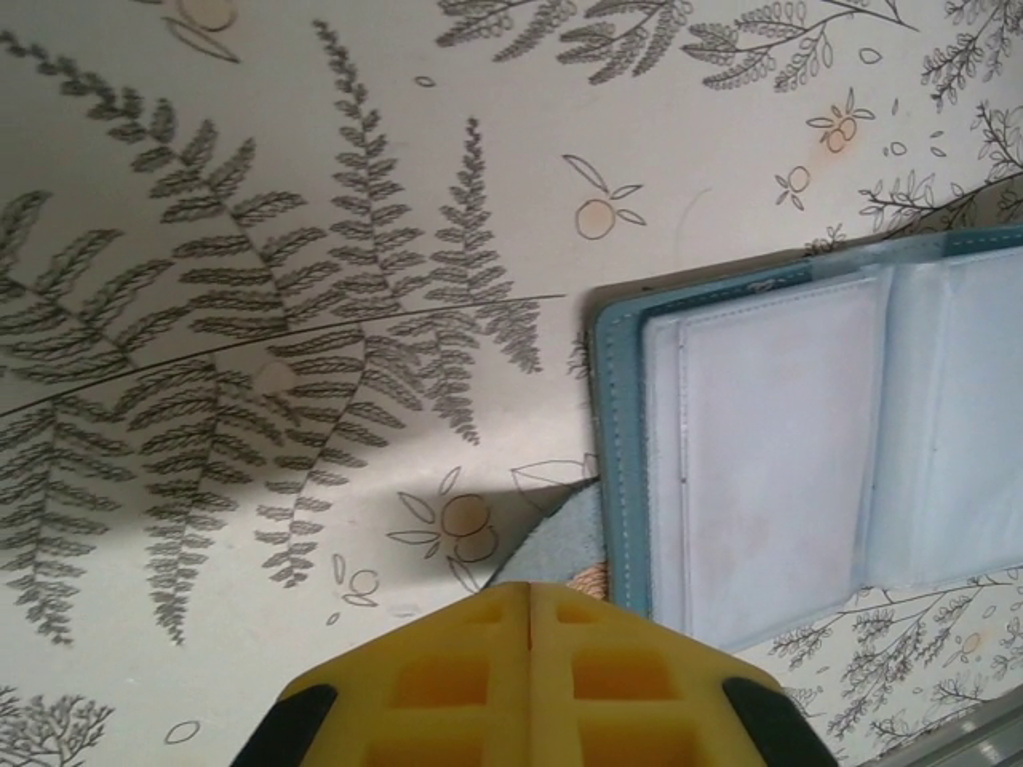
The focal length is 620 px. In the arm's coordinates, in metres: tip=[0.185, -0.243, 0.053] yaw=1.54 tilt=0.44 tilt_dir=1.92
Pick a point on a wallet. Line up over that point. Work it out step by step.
Wallet: at (811, 416)
Where the gripper would land: (449, 498)
Offset right in the picture ≈ 0.088 m
Offset up in the picture ≈ 0.008 m
Picture right, in the arm's axes = (cos(yaw), sin(yaw)) = (cos(1.54), sin(1.54)) = (0.031, 1.000)
Picture up, in the arm's axes = (-sin(yaw), cos(yaw)) = (-1.000, 0.031)
Move = offset right × picture right + offset up × picture up = 0.088 × (0.031, 1.000) + 0.008 × (-1.000, 0.031) = (-0.005, 0.088) m
New position = tip + move = (0.185, -0.243) + (-0.005, 0.088) = (0.180, -0.155) m
Length of the move = √((-0.005)² + 0.088²) = 0.088 m
Lined up to begin with (within 0.02 m)? 0.088 ≥ 0.02, so no
